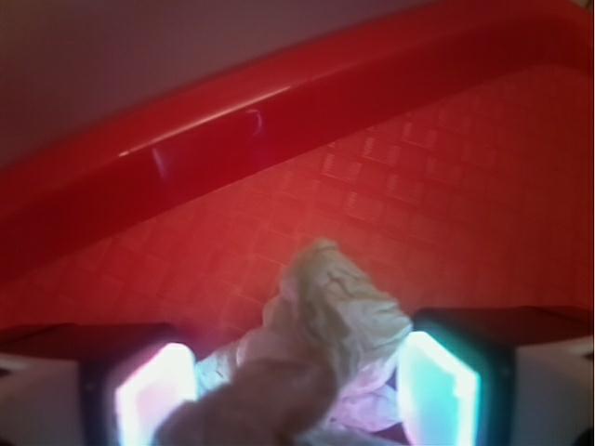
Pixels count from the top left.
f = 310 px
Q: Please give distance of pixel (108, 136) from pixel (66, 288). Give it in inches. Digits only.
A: 1.7
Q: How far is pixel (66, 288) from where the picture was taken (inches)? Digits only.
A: 3.1
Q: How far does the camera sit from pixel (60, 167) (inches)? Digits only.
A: 2.6
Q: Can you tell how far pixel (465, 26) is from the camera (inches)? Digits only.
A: 2.9
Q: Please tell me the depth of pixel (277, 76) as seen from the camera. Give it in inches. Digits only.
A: 2.7
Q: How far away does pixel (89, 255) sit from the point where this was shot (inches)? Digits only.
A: 3.2
